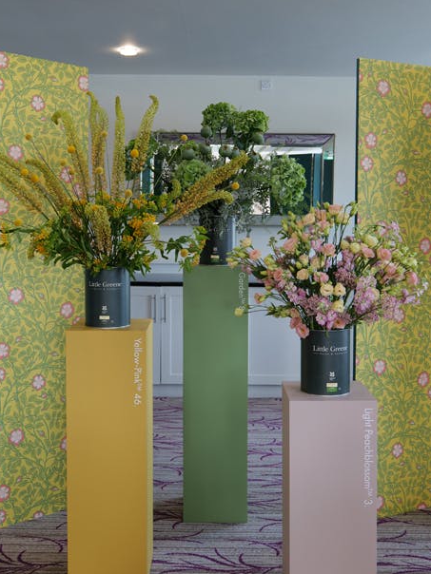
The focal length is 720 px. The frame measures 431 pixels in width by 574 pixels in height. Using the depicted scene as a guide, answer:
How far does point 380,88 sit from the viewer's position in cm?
329

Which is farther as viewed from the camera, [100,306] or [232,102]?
[232,102]

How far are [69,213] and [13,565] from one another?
147 centimetres

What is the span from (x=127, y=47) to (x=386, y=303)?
3.55 m

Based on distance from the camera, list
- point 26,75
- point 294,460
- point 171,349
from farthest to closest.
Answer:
point 171,349, point 26,75, point 294,460

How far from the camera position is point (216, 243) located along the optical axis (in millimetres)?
3349

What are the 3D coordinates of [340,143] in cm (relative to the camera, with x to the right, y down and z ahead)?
(109, -126, 625)

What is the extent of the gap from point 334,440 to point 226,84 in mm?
4468

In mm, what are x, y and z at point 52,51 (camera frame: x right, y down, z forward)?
(-1222, -1769, 5350)

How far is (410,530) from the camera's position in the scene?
329 cm

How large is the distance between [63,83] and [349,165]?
343cm

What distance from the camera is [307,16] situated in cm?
446

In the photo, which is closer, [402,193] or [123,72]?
[402,193]

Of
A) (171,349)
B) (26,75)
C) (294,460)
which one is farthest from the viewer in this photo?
(171,349)

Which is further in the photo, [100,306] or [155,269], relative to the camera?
[155,269]

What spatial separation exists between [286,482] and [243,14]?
3.03 meters

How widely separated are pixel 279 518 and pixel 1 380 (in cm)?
146

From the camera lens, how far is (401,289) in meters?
2.51

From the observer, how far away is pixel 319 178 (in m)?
6.21

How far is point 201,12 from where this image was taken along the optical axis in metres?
4.37

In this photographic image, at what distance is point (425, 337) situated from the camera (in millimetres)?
3483

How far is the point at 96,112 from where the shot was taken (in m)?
2.77

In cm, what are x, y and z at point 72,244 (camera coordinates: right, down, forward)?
(-51, -15, 257)
